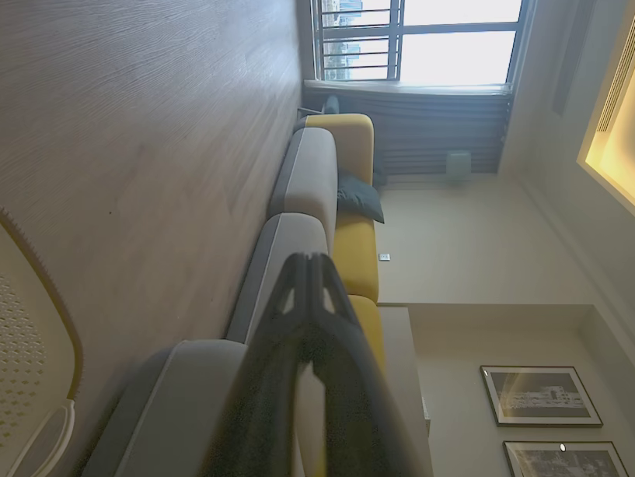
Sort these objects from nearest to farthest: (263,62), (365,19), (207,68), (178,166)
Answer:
(178,166), (207,68), (263,62), (365,19)

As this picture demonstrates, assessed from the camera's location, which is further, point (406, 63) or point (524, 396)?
point (406, 63)

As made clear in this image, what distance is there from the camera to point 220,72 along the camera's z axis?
141.8cm

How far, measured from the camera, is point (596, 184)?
2.934 metres

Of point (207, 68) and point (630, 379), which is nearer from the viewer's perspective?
point (207, 68)

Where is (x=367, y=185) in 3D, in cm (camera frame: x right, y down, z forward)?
(40.6, -44.0, 313.5)

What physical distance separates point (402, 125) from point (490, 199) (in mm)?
1132

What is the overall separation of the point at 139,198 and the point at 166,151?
19.0 cm

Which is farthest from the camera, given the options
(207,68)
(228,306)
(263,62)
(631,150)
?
(631,150)

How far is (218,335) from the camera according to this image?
1.391 m

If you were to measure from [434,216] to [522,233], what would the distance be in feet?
2.488

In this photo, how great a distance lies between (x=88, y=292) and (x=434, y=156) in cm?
372.6

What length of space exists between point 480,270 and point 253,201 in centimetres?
195.6

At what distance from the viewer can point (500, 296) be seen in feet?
9.018

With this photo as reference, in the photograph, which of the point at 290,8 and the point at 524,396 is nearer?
the point at 524,396

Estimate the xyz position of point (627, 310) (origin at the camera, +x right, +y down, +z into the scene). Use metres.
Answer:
(2.157, 0.505, 2.611)

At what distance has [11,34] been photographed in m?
0.536

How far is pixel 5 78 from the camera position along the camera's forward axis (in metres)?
0.531

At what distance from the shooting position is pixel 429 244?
10.536 feet

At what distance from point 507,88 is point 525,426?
2.918 metres

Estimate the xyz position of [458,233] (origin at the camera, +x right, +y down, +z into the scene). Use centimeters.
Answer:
(122.2, -4.2, 329.8)

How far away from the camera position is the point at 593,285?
9.193 feet

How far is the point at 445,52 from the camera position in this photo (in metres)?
3.551
